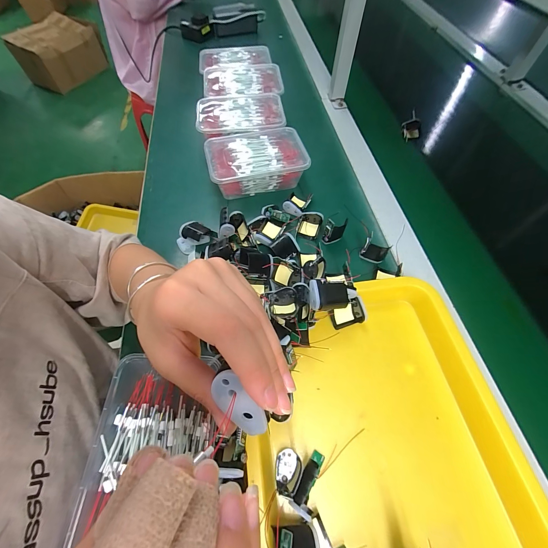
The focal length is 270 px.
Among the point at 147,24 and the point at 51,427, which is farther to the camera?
the point at 147,24

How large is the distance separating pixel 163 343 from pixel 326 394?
0.231 metres

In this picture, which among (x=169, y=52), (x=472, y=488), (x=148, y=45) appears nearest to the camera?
(x=472, y=488)

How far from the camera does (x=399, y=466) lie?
279 mm

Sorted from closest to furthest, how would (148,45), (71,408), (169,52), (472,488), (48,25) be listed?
(71,408)
(472,488)
(169,52)
(148,45)
(48,25)

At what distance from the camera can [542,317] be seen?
48.9 cm

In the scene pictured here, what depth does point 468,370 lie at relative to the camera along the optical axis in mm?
314

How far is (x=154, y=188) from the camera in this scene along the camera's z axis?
48.0cm

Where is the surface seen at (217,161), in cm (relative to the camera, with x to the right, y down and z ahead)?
(-9.4, -18.7, 43.9)

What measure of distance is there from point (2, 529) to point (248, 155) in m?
0.483

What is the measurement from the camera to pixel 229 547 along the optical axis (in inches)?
3.05

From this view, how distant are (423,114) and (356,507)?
1748 millimetres

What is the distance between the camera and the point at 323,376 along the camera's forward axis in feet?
1.062

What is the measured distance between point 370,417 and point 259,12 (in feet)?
3.388

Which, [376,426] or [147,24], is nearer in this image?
[376,426]

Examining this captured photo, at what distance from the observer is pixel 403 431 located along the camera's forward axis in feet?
0.972

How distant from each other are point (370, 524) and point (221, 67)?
0.798 m

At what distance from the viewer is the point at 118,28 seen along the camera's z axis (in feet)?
3.033

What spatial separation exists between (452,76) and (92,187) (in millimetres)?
1562

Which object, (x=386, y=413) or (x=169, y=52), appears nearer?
(x=386, y=413)

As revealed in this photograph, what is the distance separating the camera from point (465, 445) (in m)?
0.290

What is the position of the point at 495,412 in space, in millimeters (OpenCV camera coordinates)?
(231, 145, 293)

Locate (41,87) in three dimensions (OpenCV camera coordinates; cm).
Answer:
(-170.4, -136.1, 187.3)
